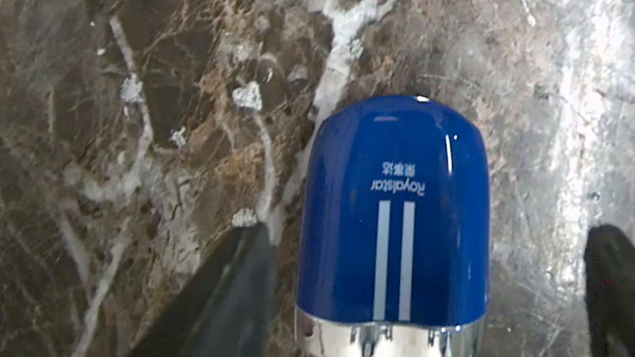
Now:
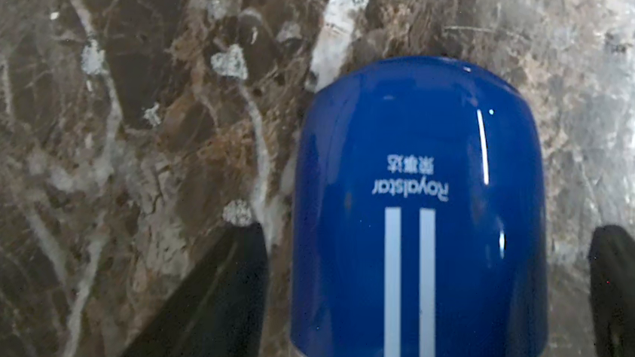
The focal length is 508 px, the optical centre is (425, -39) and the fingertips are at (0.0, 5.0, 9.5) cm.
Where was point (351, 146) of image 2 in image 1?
[355, 155]
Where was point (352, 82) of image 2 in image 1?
[351, 112]
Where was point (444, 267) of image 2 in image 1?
[419, 246]
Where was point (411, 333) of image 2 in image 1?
[394, 294]
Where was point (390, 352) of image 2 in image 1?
[378, 309]
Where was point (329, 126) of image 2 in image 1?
[336, 141]
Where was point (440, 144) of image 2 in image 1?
[420, 155]
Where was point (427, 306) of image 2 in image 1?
[406, 275]
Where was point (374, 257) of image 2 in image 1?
[369, 237]
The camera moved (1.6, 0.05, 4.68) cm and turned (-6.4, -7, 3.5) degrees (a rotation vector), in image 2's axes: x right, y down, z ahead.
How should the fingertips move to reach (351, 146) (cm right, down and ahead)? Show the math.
Match in image 1: (355, 155)
Lens distortion: small
Without the rotation = (355, 155) rotated by (6.4, 7, -3.5) degrees = (429, 93)
Shift in x = 429 - 351 = 78 px
Pixels from centre = 429 - 425 = 4 px
Depth = (focal length * move right - pixels from centre * move ahead) / shift = (508 * 1.6 - 4 * 4.68) / 78 = (812.8 - 18.72) / 78 = 794.08 / 78 = 10.2 cm
Right of the camera ≈ -1.5 cm
Down from the camera ≈ 3.5 cm
Offset = (right, down, depth) - fingertips = (-1.5, 3.5, 10.2) - (0.0, 5.0, 9.5) = (-1.5, -1.5, 0.7) cm
Between the fingers? maybe
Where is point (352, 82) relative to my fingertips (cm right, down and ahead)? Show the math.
Match in image 1: (351, 112)
Lens distortion: small
Without the rotation = (351, 112) rotated by (6.4, 7, -3.5) degrees = (422, 53)
Shift in x = 422 - 352 = 70 px
Pixels from centre = 422 - 425 = -3 px
Depth = (focal length * move right - pixels from centre * move ahead) / shift = (508 * 1.6 - (-3) * 4.68) / 70 = (812.8 - (-14.04)) / 70 = 826.84 / 70 = 11.8 cm
Right of the camera ≈ -1.7 cm
Down from the camera ≈ 2.6 cm
Offset = (right, down, depth) - fingertips = (-1.7, 2.6, 11.8) - (0.0, 5.0, 9.5) = (-1.7, -2.4, 2.3) cm
Between the fingers? no
